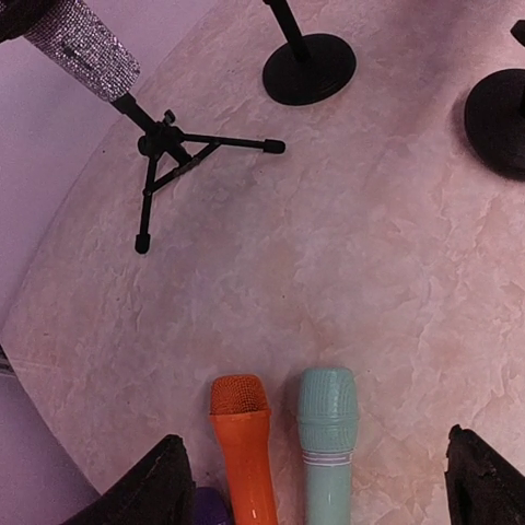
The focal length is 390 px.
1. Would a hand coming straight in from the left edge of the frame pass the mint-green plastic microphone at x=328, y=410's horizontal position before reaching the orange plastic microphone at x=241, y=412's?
No
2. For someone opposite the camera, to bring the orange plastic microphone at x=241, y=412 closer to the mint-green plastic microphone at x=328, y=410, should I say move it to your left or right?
Left
